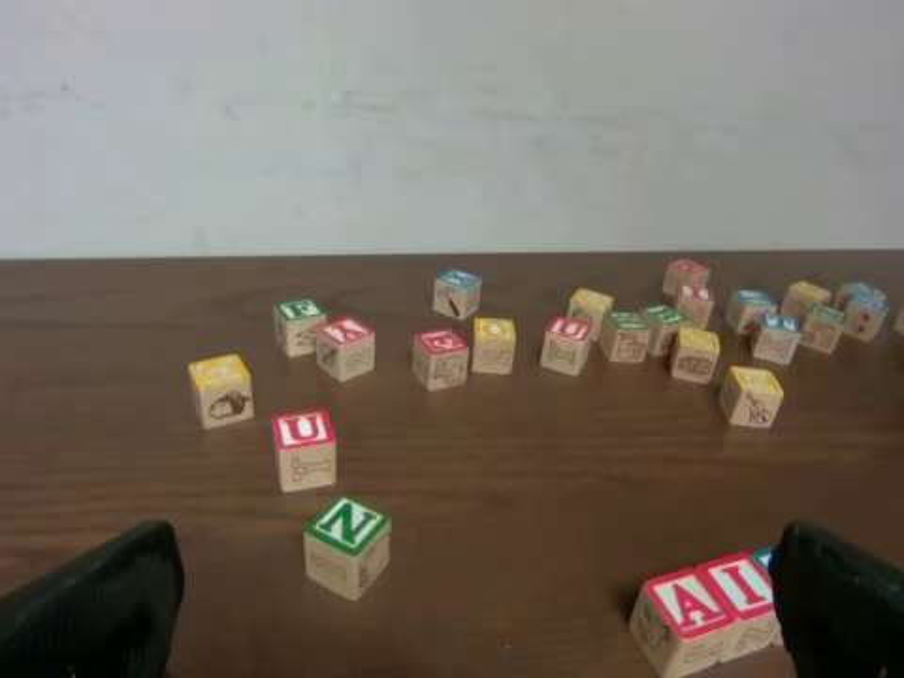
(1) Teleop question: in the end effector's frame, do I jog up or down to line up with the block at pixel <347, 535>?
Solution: down
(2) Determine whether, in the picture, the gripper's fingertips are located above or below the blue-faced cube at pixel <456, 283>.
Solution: below
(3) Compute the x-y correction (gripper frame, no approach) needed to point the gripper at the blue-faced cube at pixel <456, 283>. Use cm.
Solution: left: 1.3 cm, down: 11.0 cm
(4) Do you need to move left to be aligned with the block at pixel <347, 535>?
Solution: yep
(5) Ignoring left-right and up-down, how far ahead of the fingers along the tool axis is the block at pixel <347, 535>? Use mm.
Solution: approx. 135 mm
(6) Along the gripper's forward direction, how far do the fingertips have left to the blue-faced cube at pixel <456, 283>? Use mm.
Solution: approx. 406 mm
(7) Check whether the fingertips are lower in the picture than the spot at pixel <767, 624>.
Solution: nope
